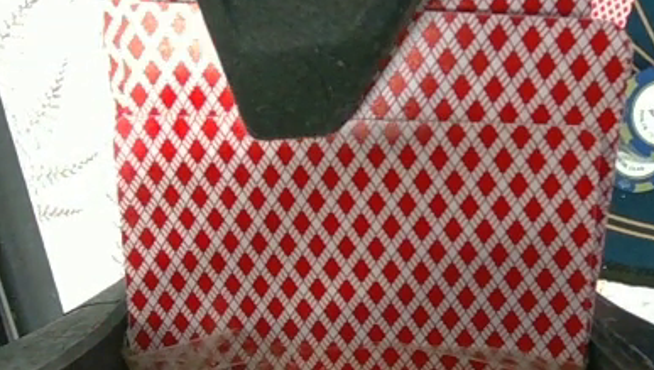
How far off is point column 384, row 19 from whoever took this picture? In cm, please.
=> 7.6 centimetres
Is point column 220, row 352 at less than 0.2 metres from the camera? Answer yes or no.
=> Yes
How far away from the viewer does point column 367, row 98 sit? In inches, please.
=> 3.6 inches
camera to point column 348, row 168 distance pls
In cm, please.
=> 9.3 centimetres
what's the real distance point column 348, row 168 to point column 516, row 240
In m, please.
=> 0.023 metres
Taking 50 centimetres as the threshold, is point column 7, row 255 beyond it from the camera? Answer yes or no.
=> No
